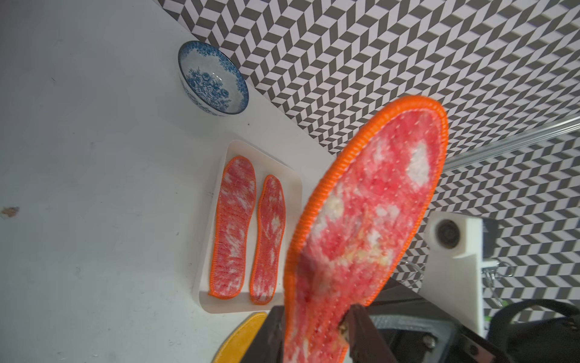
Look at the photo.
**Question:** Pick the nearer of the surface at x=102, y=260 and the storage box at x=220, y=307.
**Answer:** surface at x=102, y=260

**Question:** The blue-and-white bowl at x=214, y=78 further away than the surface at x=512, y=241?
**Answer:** Nope

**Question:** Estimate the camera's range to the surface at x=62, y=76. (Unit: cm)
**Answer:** 26.5

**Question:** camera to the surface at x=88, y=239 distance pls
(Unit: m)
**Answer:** 0.245

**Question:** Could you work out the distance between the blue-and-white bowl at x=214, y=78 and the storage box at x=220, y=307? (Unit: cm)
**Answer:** 39.3

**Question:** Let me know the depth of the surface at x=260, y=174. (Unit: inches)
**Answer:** 18.1

